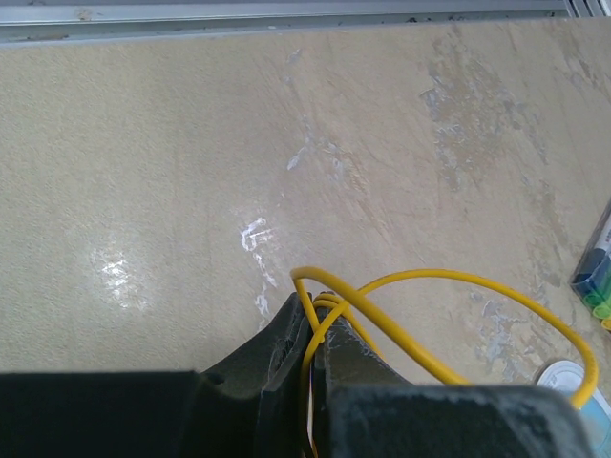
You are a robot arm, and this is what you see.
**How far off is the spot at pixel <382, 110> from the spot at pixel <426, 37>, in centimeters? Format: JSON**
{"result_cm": 8.0}

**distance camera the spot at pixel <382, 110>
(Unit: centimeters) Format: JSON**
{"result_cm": 25.5}

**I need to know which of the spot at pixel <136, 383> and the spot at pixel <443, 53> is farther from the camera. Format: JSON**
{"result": "spot at pixel <443, 53>"}

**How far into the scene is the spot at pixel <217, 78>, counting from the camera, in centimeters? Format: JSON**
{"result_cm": 21.7}

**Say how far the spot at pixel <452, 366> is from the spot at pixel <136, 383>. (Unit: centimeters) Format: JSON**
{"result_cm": 23.1}

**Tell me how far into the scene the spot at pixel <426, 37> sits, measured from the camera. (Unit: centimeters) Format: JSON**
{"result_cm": 28.8}

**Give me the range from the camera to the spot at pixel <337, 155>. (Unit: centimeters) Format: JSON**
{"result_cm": 23.5}

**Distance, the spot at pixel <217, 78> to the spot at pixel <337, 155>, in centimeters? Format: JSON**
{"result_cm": 7.5}

